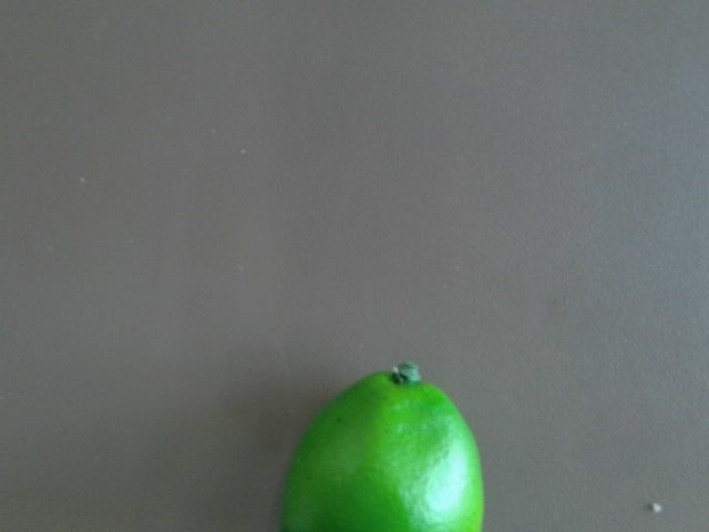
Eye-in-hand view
**What's the camera depth reading for the surface at (513, 254) (cm)?**
16

**Please compute the straight-line distance between the surface at (608, 412) and the surface at (365, 492). Answer in cm.**
9

**Please tell me the depth of the surface at (41, 248) as seen from the camera. Answer in cm.**
17

**I'd like the distance from the camera to the surface at (92, 451). Answer in cm.**
17

**Find the distance between the surface at (680, 43) and the camera. Answer in cm.**
15

